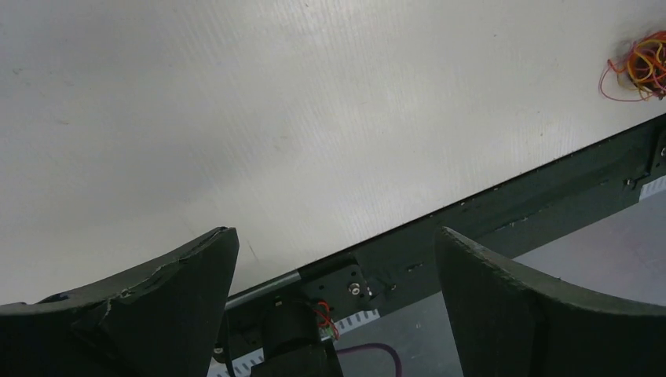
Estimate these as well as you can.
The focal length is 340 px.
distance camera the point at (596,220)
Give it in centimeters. 48.3 cm.
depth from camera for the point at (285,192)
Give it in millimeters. 337 mm.
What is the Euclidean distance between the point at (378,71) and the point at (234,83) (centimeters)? 12.4 cm.
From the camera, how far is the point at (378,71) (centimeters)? 29.9 cm.
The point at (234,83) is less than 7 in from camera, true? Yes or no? No.
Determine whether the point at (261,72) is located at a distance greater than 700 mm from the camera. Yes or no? No.
